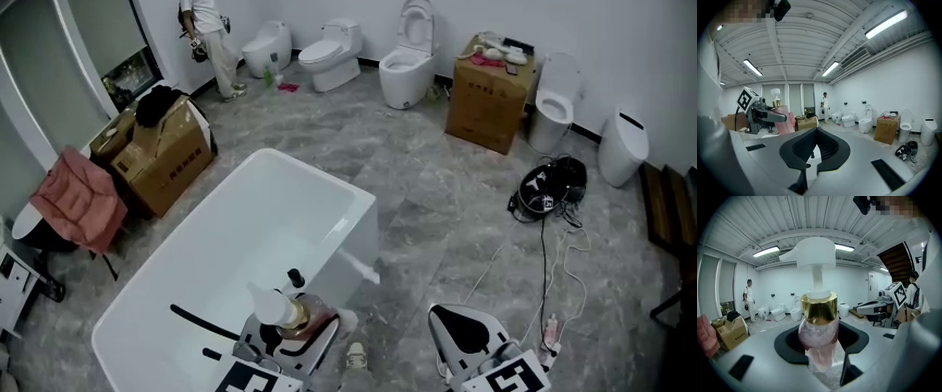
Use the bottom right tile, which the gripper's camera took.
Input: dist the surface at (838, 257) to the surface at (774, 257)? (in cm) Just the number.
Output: 308.4
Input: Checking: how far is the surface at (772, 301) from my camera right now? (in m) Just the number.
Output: 2.564
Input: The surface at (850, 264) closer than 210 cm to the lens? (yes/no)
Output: no
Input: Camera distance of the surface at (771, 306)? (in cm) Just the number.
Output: 257.1
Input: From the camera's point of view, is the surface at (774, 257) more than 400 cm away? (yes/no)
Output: no
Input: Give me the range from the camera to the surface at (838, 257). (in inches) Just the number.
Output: 96.6
